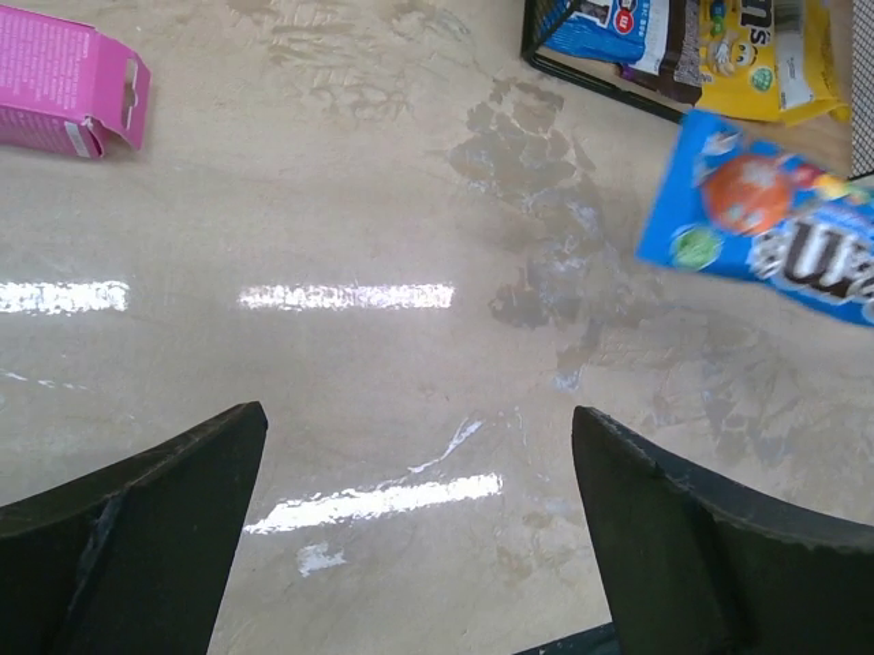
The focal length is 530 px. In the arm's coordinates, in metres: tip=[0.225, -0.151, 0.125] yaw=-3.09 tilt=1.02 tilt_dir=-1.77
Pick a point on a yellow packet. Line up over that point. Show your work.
Yellow packet: pixel (739, 51)
Spot straight below the gripper: (336, 412)
Gap right in the image: about 0.251 m
Gap up in the image: about 0.234 m
Image right, in the arm's axes = (cos(yaw), sin(yaw)) = (cos(-3.09), sin(-3.09)) = (-0.999, -0.052)
Image up, in the arm's axes = (-sin(yaw), cos(yaw)) = (0.052, -0.999)
Move = gap right * image right + gap up * image up = 0.251 * (-0.999, -0.052) + 0.234 * (0.052, -0.999) = (-0.239, -0.247) m
Target = tip + move = (0.225, -0.151) + (-0.239, -0.247) = (-0.014, -0.398) m
Length of the move = sqrt((-0.239)^2 + (-0.247)^2) = 0.344 m
Lined up to begin with (within 0.02 m)? 0.344 >= 0.02, so no
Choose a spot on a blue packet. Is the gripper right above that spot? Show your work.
Blue packet: pixel (744, 212)
Spot straight below the gripper: (336, 412)
Gap right in the image: about 0.138 m
Gap up in the image: about 0.080 m
Image right, in the arm's axes = (cos(yaw), sin(yaw)) = (cos(-3.09), sin(-3.09)) = (-0.999, -0.052)
Image up, in the arm's axes = (-sin(yaw), cos(yaw)) = (0.052, -0.999)
Move = gap right * image right + gap up * image up = 0.138 * (-0.999, -0.052) + 0.080 * (0.052, -0.999) = (-0.134, -0.087) m
Target = tip + move = (0.225, -0.151) + (-0.134, -0.087) = (0.091, -0.238) m
Length of the move = sqrt((-0.134)^2 + (-0.087)^2) = 0.160 m
Lined up (within 0.02 m)? 0.160 >= 0.02, so no
